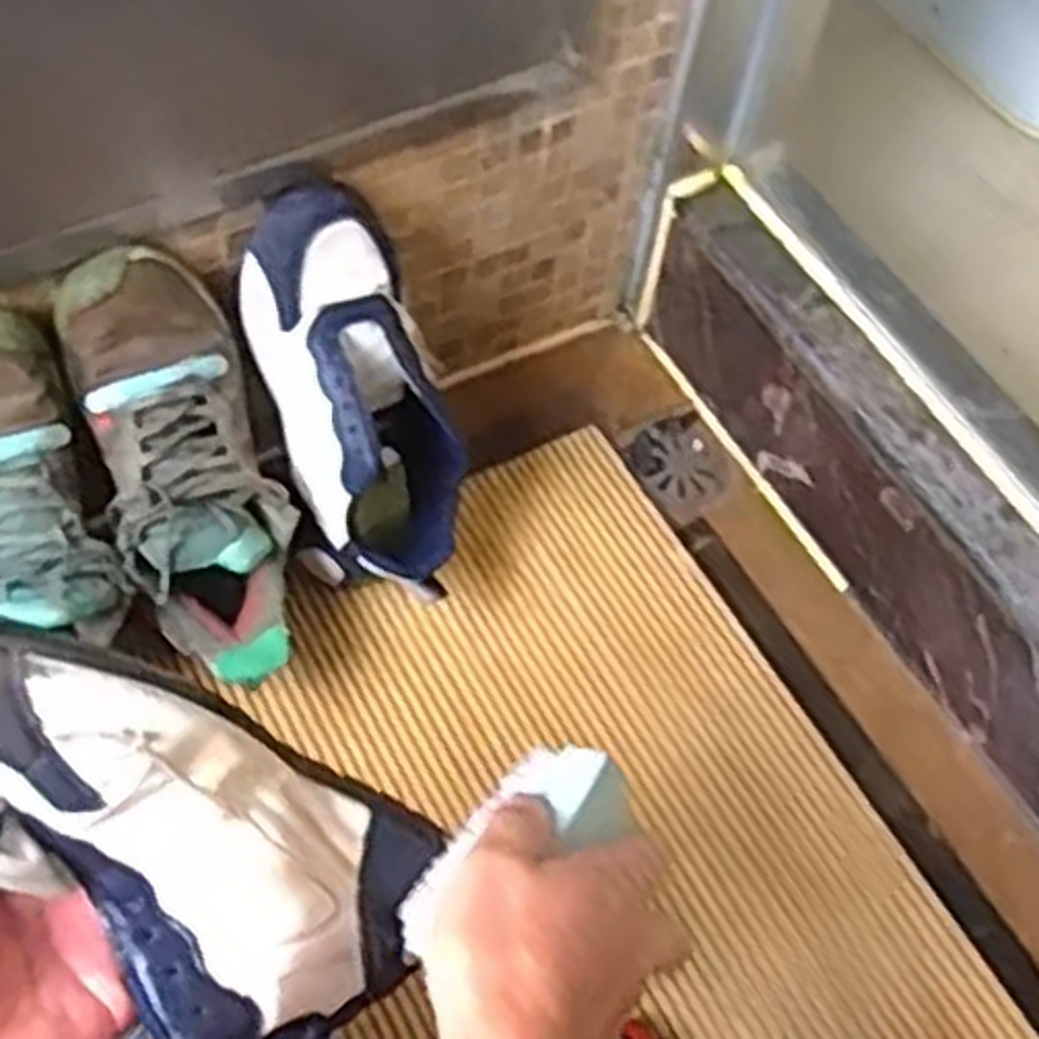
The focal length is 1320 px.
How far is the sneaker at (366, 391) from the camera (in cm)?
85.3
